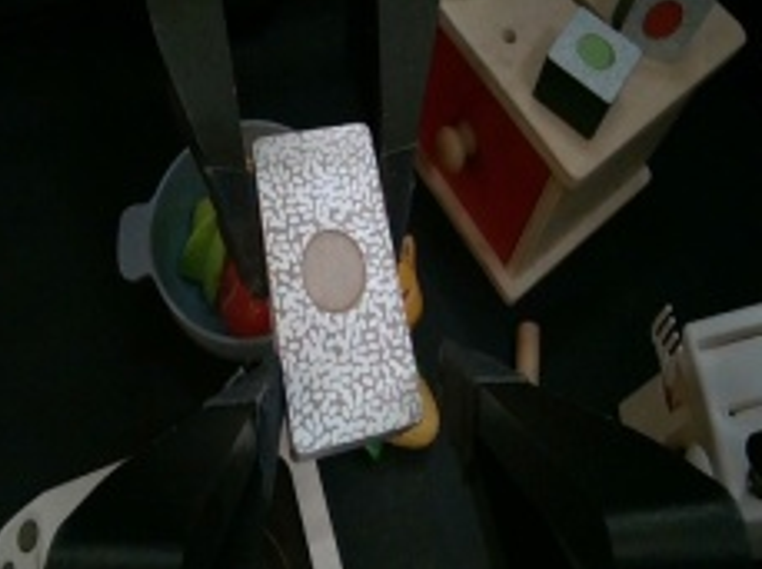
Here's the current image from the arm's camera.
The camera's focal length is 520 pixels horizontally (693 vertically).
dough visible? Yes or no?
no
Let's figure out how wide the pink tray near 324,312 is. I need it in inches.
not visible
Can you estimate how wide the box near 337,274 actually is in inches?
1.4 inches
